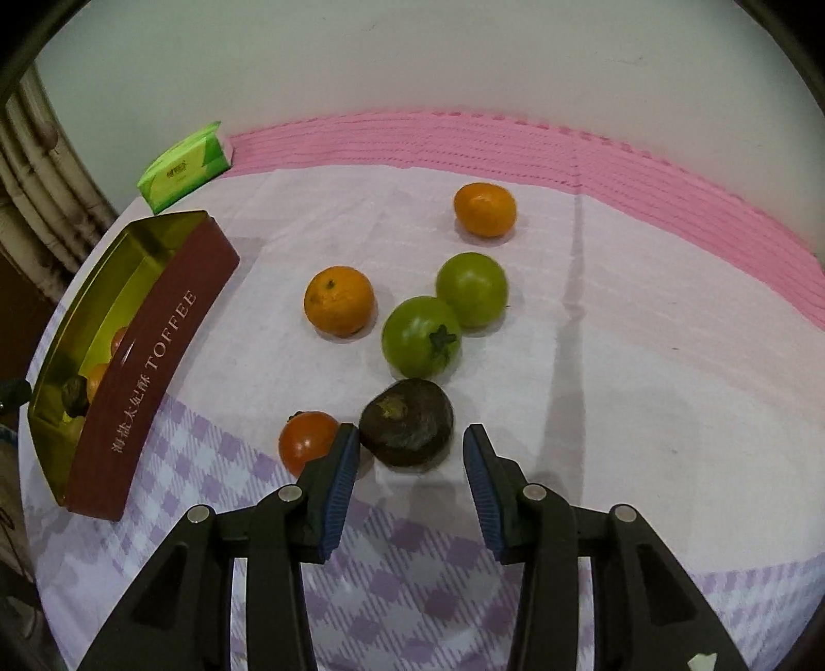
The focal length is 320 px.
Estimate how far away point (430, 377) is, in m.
0.137
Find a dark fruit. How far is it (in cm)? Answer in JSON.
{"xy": [408, 421], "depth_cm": 10.7}
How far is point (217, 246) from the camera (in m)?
0.188
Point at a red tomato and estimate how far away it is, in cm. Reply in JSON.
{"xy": [304, 442], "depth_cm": 11.7}
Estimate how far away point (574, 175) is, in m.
0.220
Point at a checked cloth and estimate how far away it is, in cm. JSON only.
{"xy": [413, 594], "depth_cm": 10.4}
